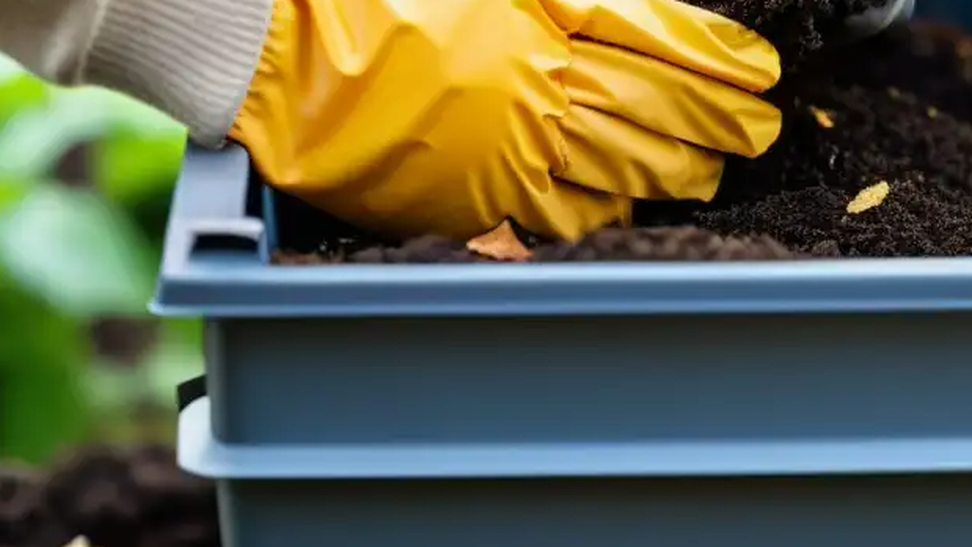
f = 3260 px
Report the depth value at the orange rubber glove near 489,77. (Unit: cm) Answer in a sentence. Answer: Looking through the camera, the orange rubber glove near 489,77 is about 117.9 cm away.
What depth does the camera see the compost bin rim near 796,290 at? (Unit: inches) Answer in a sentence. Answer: In camera coordinates, the compost bin rim near 796,290 has a depth of 42.3 in.
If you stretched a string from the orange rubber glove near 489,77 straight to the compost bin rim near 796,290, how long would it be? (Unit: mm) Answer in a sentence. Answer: Taking depth into account, the orange rubber glove near 489,77 and the compost bin rim near 796,290 are 167 mm apart.
